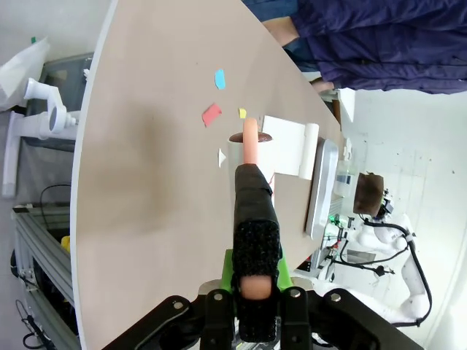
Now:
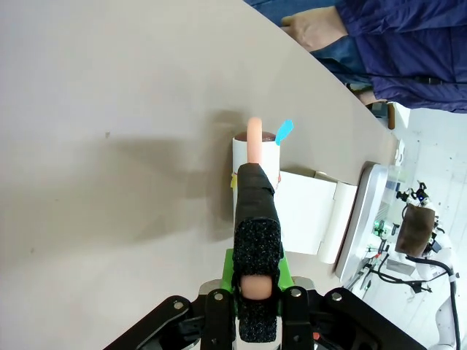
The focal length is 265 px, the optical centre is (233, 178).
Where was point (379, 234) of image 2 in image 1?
[336, 224]
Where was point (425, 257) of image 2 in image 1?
[382, 221]
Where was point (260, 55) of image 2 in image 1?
[252, 42]
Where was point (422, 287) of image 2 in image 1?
[385, 270]
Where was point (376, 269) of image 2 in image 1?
[337, 259]
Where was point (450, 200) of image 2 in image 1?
[401, 192]
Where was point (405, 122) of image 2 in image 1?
[350, 117]
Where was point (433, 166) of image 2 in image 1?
[381, 163]
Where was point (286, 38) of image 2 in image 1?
[264, 35]
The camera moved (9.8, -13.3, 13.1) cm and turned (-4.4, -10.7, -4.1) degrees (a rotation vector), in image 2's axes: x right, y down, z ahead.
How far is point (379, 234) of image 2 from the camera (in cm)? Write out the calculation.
In image 1: (336, 224)
Lens distortion: too large to triangulate
Estimated depth: about 199.1 cm
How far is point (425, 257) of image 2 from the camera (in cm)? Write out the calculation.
In image 1: (382, 221)
Lens distortion: too large to triangulate
Estimated depth: about 81.4 cm
